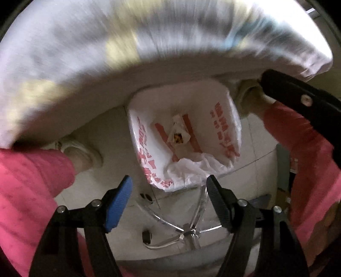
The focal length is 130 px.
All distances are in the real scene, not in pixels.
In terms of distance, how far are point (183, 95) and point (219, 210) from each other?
0.278m

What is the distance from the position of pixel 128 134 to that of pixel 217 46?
43.7cm

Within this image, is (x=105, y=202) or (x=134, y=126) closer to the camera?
(x=105, y=202)

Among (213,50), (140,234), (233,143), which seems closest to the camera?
(213,50)

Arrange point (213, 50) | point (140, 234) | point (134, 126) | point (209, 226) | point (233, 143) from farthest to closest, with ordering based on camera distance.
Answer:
point (140, 234)
point (209, 226)
point (233, 143)
point (134, 126)
point (213, 50)

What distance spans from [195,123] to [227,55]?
0.351m

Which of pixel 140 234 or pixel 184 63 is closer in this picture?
pixel 184 63

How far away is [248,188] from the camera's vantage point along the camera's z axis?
53.1 centimetres

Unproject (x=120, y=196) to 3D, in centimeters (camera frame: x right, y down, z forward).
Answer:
(-3.7, 4.1, 8.9)

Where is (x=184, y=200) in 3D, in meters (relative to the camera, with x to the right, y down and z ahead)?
(0.063, 0.237, 0.502)

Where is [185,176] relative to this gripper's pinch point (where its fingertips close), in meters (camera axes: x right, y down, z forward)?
(0.037, 0.040, 0.148)

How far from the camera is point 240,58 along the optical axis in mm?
89

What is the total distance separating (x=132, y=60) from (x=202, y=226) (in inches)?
20.24

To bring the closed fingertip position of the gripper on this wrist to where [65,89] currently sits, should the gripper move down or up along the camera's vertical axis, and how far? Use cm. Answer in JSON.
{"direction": "up", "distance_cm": 6.5}

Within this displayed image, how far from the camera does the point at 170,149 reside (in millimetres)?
430

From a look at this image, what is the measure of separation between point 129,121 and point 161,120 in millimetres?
192

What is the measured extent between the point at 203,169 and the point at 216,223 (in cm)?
31.8

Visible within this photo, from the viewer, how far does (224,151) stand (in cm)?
31.1

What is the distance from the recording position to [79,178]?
0.461 m

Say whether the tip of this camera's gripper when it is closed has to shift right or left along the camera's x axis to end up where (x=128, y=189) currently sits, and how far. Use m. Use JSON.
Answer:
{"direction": "left", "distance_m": 0.036}

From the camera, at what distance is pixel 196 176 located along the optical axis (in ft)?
0.876

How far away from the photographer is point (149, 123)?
1.230 feet

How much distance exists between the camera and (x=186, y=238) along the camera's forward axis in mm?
359

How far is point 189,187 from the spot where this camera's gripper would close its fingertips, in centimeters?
16.1

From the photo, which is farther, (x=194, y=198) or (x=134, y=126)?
(x=194, y=198)

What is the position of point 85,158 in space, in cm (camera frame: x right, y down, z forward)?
(-30.4, 5.7, 39.9)

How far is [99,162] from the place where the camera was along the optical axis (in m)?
0.449
